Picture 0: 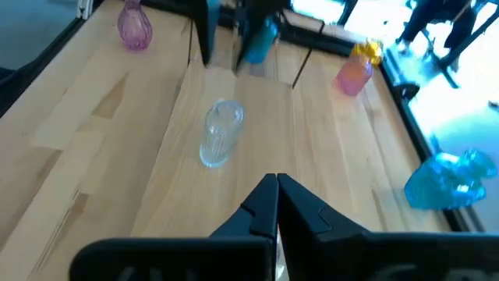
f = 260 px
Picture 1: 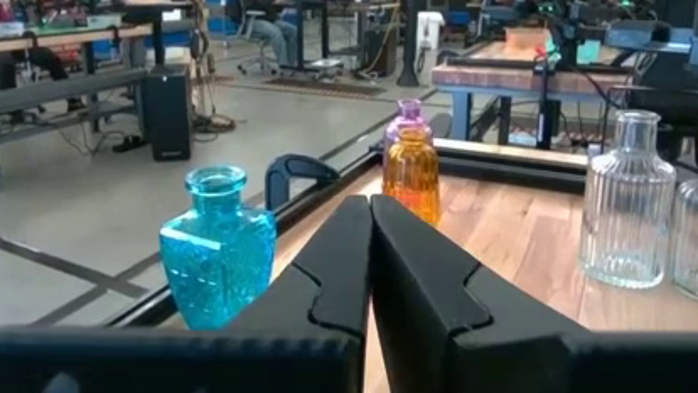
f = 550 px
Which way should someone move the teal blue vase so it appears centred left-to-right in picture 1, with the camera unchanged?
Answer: right
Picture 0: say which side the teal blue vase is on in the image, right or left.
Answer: right
